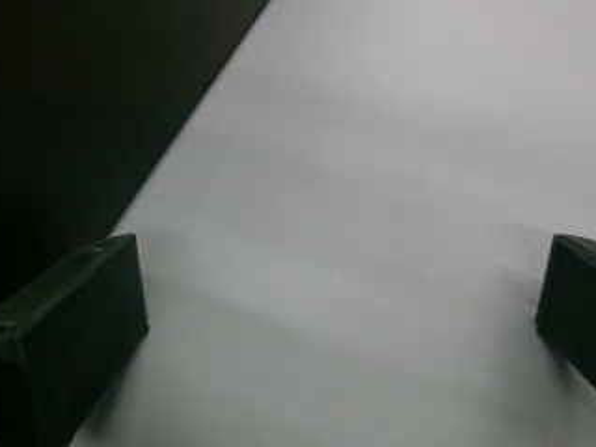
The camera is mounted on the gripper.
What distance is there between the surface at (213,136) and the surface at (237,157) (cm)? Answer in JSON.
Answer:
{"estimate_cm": 1.3}
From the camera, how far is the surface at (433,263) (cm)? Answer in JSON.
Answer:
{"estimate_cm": 12.6}
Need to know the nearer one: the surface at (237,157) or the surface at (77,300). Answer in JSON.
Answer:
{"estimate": "surface at (77,300)"}
